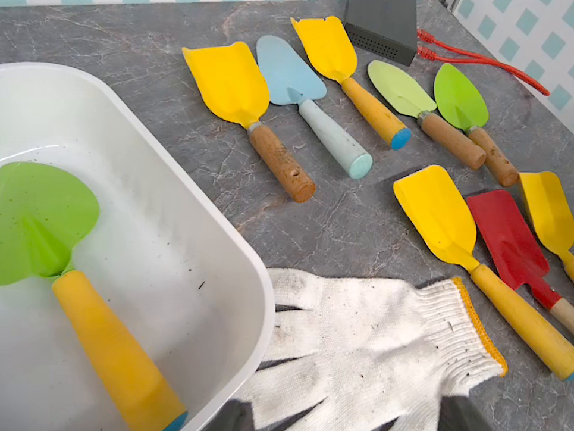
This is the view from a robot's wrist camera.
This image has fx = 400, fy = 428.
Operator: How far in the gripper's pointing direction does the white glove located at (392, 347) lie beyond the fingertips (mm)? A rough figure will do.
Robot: About 149 mm.
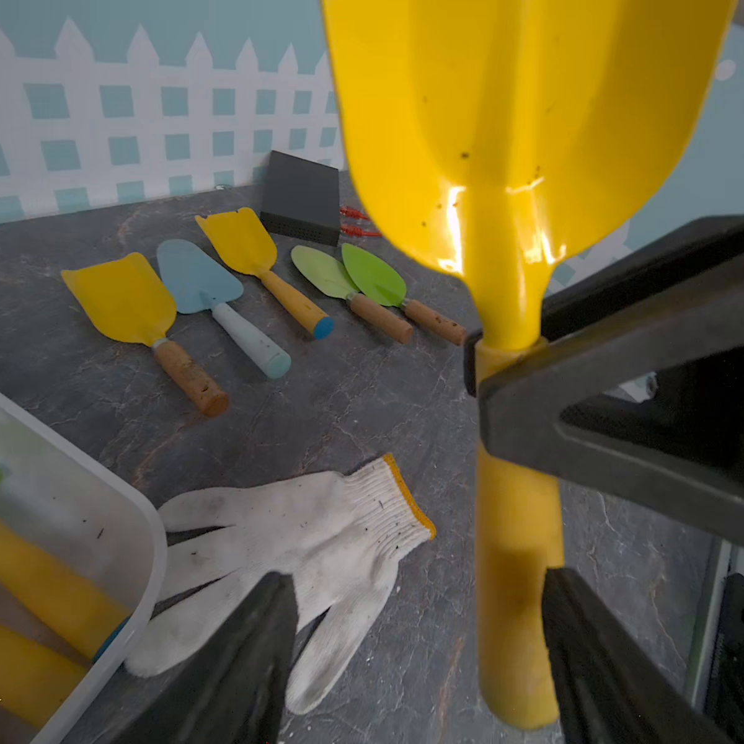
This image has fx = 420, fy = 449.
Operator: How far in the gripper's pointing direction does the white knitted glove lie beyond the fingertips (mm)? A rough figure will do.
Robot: About 167 mm.
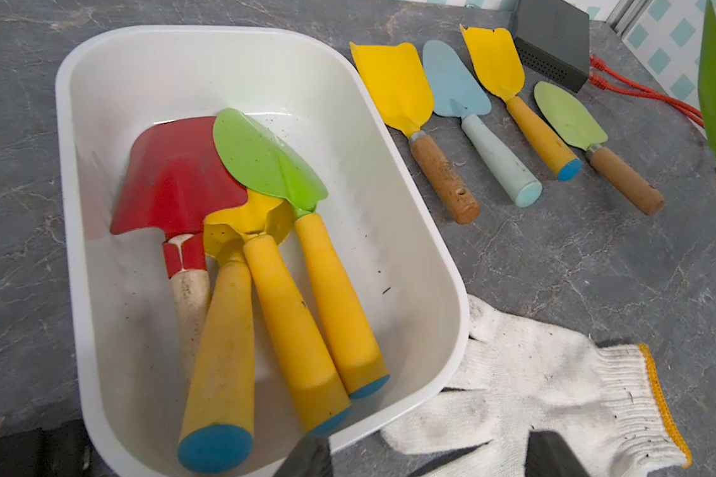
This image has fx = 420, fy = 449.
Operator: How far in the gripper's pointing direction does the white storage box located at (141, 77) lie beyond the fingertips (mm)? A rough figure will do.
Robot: About 203 mm.
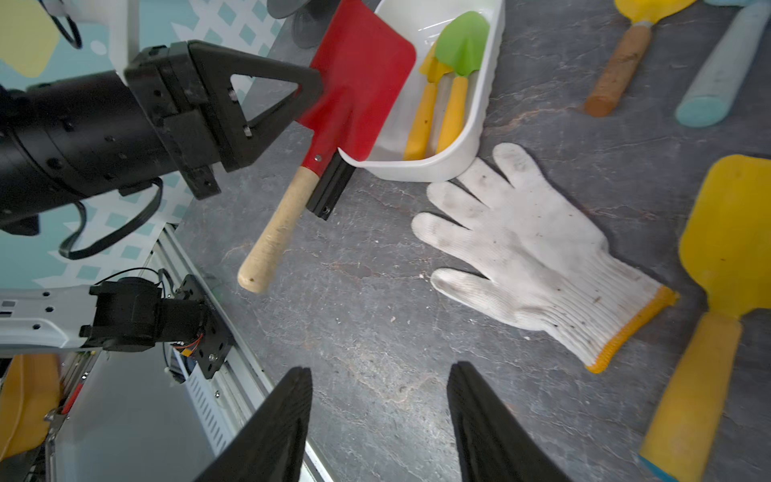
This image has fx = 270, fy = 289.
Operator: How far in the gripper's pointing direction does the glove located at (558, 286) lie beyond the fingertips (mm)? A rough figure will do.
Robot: About 122 mm.
